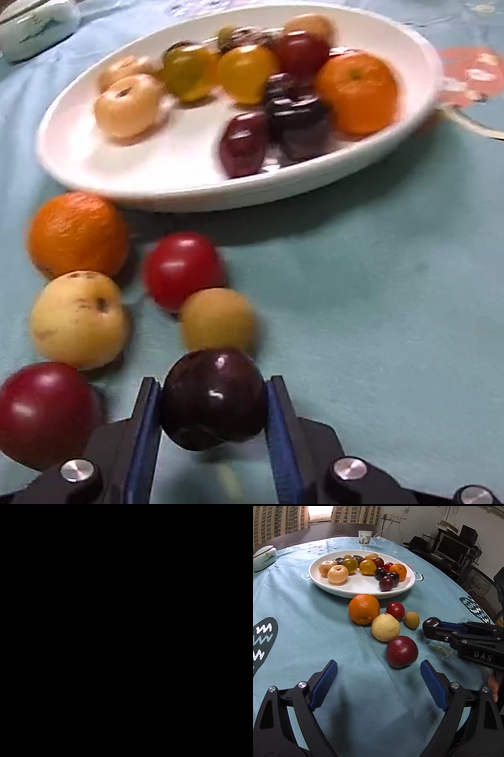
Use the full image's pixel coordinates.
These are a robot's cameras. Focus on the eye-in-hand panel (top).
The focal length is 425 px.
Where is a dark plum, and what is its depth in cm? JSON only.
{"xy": [212, 399], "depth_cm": 10.3}
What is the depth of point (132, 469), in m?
0.080
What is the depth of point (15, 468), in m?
0.140
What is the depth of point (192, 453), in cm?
13.3
